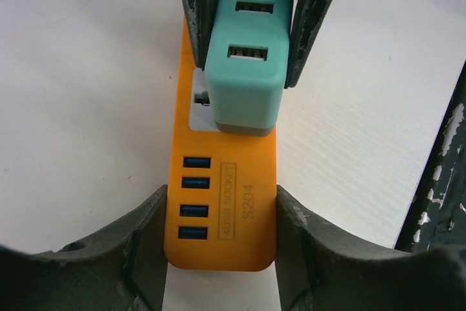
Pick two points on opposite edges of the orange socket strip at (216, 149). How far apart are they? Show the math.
Actual size ≈ 4.7 cm
Opposite edges: (172, 147), (275, 152)
Size in the image = √((275 − 172)² + (152 − 147)²) = 103 px
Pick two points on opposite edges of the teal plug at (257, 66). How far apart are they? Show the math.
Actual size ≈ 2.5 cm
Opposite edges: (206, 61), (286, 69)
Size in the image = √((286 − 206)² + (69 − 61)²) = 80 px
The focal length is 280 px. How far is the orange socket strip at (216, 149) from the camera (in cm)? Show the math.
Depth = focal length × actual size / size in the image = 280 × 4.7 / 103 = 12.8 cm
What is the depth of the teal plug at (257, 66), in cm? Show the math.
Depth = focal length × actual size / size in the image = 280 × 2.5 / 80 = 8.8 cm
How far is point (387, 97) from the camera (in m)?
0.196
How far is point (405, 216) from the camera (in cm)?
17.0
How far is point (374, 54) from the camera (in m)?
0.207
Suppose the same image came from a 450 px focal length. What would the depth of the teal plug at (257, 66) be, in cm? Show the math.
Depth = focal length × actual size / size in the image = 450 × 2.5 / 80 = 14.1 cm
